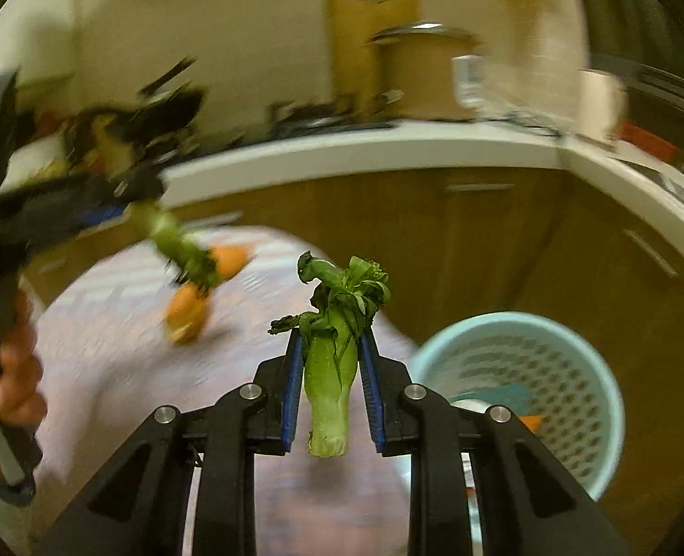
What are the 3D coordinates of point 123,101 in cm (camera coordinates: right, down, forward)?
(-81.1, -65.3, 65.8)

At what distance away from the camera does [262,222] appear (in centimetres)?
45.8

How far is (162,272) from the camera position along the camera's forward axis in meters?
0.35

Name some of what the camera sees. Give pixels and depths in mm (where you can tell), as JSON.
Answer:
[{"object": "light blue perforated basket", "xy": [577, 366]}, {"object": "green bok choy stalk", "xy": [331, 376], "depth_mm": 107}]

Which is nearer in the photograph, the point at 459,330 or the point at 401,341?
the point at 401,341

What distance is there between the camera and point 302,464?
0.16 metres

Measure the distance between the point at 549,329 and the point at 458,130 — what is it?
38.9 centimetres

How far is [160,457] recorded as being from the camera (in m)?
0.05

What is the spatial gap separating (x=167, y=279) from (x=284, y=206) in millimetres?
220

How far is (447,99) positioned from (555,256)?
439 millimetres

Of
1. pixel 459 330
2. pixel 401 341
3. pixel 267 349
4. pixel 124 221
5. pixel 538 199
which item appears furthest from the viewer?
pixel 538 199

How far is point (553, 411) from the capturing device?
0.28 m

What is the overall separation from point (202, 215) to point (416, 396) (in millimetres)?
462

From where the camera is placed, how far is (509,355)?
0.33 m

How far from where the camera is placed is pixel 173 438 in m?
0.05

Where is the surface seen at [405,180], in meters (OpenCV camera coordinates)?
(0.106, -0.161, 0.442)

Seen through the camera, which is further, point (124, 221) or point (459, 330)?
point (124, 221)

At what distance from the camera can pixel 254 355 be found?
0.776 ft
